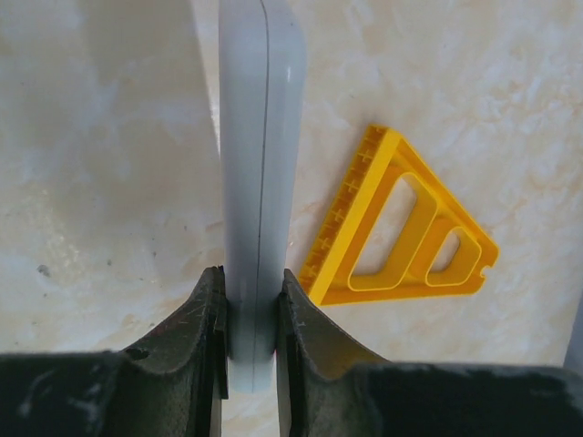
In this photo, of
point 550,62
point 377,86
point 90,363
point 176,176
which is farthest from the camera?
point 550,62

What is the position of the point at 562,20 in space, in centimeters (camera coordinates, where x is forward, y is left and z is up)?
(23.4, -15.4, 11.3)

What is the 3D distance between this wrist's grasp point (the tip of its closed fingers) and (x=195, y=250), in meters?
0.05

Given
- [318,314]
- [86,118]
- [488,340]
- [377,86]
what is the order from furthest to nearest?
[488,340]
[377,86]
[86,118]
[318,314]

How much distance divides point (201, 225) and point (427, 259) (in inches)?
5.23

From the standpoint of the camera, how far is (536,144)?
10.28 inches

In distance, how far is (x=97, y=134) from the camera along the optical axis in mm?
147

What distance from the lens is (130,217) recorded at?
0.16m

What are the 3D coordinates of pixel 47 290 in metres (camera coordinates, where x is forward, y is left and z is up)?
(0.158, 0.103, -0.031)

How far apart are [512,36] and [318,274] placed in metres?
0.17

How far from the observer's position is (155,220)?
169 mm

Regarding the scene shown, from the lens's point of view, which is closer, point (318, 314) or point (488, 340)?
point (318, 314)

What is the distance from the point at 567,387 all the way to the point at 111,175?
15.7cm

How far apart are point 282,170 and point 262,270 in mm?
28

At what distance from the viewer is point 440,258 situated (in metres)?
0.25

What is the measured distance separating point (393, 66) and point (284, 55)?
14.4 centimetres

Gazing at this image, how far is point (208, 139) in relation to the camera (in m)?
0.17

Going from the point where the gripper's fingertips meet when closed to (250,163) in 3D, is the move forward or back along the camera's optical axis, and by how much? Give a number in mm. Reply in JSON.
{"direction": "back", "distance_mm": 71}

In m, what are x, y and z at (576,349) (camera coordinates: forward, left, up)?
(0.417, -0.289, -0.133)

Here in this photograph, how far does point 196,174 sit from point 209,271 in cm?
5.5

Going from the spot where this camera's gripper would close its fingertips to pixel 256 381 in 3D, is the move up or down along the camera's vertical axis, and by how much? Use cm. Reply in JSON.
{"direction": "down", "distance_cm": 2.9}

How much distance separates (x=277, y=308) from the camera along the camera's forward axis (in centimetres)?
10.9

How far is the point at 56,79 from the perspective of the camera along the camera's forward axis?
0.445 ft

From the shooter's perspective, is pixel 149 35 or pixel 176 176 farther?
pixel 176 176

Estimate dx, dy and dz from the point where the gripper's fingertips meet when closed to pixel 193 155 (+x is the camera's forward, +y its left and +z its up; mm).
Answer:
(18, 28, 49)

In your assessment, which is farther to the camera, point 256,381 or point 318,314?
point 256,381

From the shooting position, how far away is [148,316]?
183 mm
